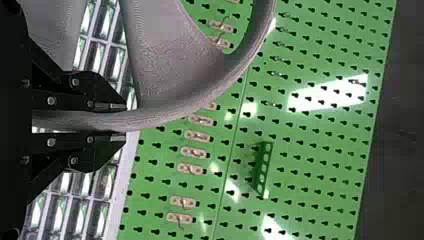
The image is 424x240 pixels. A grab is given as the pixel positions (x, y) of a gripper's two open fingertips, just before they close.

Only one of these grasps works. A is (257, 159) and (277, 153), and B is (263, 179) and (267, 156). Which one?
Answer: A

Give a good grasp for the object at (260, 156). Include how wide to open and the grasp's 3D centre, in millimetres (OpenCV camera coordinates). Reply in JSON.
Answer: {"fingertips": [[254, 169], [276, 169]], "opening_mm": 70, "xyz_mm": [157, 142, 650]}

